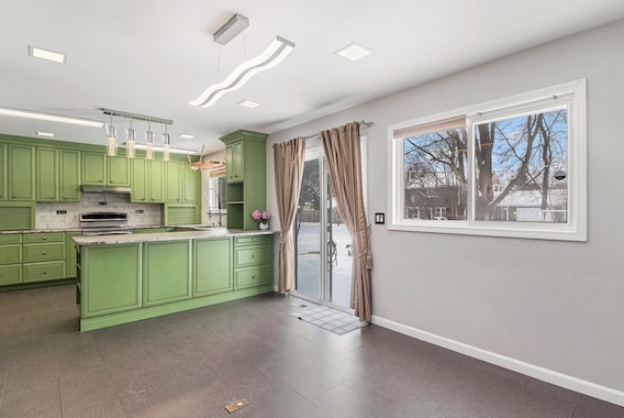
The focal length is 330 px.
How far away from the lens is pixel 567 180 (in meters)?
2.45

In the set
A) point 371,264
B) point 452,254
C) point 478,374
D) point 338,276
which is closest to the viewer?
point 478,374

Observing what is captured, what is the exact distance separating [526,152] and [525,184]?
0.87 feet

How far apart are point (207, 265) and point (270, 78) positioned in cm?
260

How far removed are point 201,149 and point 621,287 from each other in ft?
21.5

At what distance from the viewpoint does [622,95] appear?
7.06ft

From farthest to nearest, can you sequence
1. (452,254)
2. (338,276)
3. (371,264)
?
(338,276), (371,264), (452,254)

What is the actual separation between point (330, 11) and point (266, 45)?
0.66m

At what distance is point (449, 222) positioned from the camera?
3201mm

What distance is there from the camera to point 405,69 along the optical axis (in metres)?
2.98

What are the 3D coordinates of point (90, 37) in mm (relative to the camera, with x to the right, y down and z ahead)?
(-1616, -1249, 2455)

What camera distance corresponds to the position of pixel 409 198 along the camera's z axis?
3.58m

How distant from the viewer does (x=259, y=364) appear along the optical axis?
2.74 metres

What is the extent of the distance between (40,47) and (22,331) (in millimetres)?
2852

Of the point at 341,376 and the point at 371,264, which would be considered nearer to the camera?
the point at 341,376

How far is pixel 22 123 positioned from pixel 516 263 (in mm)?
6438

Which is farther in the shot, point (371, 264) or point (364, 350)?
point (371, 264)

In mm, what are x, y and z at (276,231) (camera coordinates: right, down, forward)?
(-556, 354, 5204)

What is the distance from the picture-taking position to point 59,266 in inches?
225

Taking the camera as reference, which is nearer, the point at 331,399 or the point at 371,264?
the point at 331,399

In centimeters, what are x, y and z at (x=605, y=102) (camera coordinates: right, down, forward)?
(200, -72, 222)

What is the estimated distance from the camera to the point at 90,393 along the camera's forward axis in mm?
2326

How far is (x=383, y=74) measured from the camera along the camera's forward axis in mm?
3081
